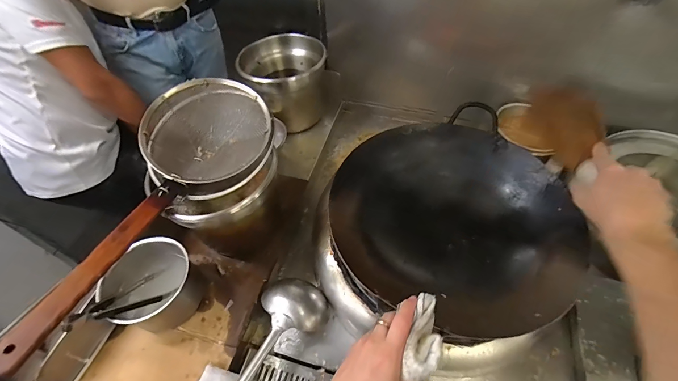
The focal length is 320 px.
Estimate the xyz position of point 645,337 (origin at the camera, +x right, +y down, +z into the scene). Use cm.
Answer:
(28.5, 13.7, 29.8)

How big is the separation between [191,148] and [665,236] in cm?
69.6

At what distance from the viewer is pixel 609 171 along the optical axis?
1.339ft

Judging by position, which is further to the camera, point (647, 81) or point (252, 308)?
point (647, 81)

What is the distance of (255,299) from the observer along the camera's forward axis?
63.5 centimetres

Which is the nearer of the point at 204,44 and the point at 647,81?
the point at 647,81

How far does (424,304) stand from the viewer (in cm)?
36.9

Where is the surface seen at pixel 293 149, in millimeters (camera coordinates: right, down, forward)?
(-121, -109, 851)

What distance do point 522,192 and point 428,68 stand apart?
1.622 feet

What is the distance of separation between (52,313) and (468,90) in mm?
1007

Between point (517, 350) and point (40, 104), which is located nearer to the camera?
point (517, 350)

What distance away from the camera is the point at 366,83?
99.1 cm

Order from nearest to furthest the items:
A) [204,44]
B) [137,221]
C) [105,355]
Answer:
[137,221] → [105,355] → [204,44]

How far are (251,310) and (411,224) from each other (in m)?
0.358

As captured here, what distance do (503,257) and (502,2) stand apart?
650mm

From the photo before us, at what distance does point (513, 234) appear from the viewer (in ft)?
1.993

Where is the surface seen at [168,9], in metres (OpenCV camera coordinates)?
(-0.477, -0.507, 0.902)

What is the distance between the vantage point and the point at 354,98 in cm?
99.9

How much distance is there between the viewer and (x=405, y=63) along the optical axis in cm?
95.6

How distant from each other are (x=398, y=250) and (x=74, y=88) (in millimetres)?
918

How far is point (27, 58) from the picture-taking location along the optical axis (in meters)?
0.737

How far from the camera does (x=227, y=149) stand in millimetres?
626

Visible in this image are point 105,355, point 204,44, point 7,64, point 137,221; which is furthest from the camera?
point 204,44
